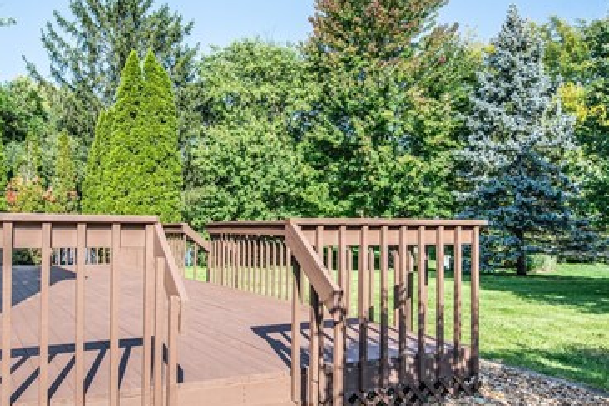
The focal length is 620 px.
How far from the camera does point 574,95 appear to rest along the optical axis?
28777mm

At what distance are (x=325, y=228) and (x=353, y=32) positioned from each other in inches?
633

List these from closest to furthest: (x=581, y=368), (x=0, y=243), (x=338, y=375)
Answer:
(x=0, y=243) → (x=338, y=375) → (x=581, y=368)

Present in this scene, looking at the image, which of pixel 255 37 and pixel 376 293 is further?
pixel 255 37

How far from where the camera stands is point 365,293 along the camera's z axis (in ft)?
15.5

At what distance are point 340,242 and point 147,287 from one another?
1.58 metres

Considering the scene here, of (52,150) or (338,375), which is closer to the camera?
(338,375)

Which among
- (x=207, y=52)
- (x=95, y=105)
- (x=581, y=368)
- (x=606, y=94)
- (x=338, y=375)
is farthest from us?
(x=207, y=52)

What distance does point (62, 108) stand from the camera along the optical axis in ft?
78.6

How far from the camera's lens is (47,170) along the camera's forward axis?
23.8m

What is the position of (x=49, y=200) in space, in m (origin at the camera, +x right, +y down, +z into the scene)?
(-8.89, -0.09, 20.91)

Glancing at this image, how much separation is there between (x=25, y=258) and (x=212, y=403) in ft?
51.5

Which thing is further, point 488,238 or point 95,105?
point 95,105

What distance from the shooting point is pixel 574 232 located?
57.4 feet

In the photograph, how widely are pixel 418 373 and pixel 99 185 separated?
45.8 ft

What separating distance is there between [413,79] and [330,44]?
3.05m

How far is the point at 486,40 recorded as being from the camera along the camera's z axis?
30.0 metres

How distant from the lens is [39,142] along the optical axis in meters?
25.4

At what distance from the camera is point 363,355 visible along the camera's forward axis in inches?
176

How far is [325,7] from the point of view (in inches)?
796

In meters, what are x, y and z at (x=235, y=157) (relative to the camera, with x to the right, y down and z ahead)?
(-2.09, -1.39, 18.33)

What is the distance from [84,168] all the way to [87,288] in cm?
1603

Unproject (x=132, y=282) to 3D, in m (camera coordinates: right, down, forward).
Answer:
(-2.63, 1.19, 9.31)
